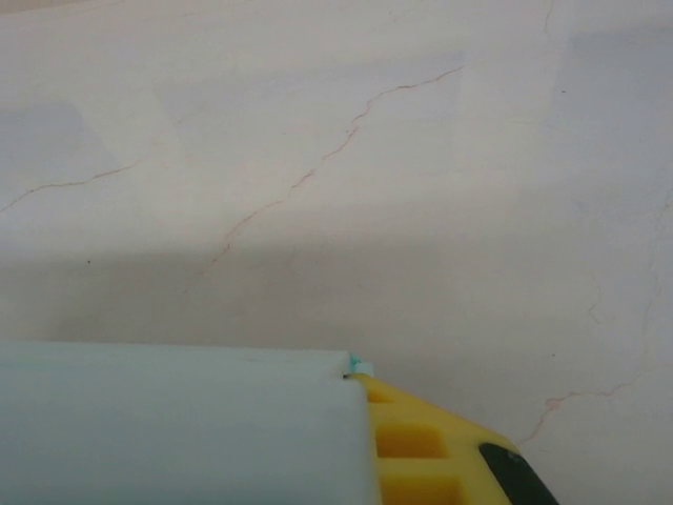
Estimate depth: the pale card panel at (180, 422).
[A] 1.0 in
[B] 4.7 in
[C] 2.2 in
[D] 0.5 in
C
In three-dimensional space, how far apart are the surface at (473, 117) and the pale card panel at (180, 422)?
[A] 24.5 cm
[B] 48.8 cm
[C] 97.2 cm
A
